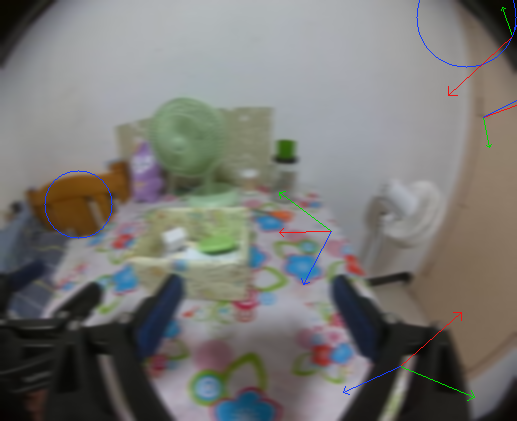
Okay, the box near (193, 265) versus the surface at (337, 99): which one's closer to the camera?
The box near (193, 265) sits closer.

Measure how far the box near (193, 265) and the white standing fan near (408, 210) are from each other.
Around 72.0 cm.

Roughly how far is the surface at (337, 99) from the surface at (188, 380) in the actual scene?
Just about 82.6 cm.

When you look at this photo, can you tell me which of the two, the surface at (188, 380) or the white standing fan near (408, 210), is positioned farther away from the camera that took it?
The more distant is the white standing fan near (408, 210).

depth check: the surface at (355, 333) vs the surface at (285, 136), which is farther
Probably the surface at (285, 136).

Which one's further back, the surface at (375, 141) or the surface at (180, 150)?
The surface at (375, 141) sits farther back.

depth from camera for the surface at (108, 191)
66.5 cm or so.

